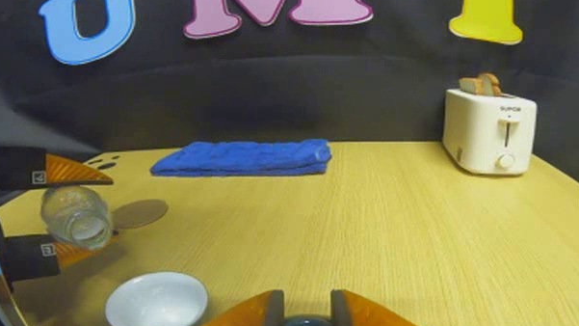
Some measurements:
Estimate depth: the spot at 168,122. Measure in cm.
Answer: I'd say 72.6 centimeters.
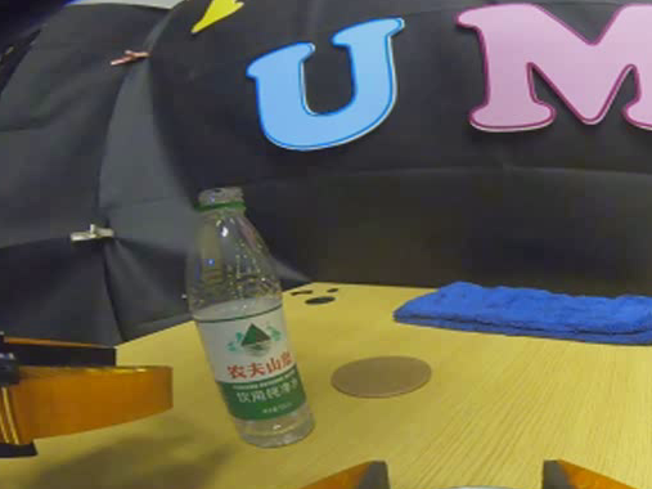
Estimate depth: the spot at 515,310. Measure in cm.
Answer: I'd say 49.9 centimeters.
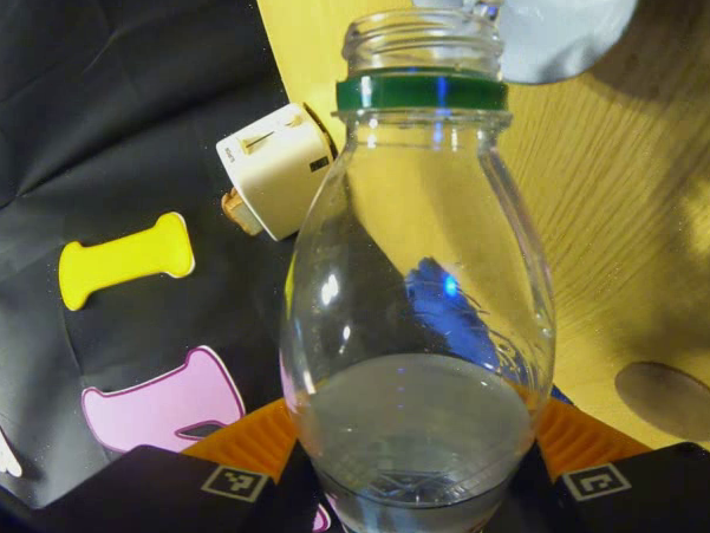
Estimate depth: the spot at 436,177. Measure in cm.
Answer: I'd say 6.7 centimeters.
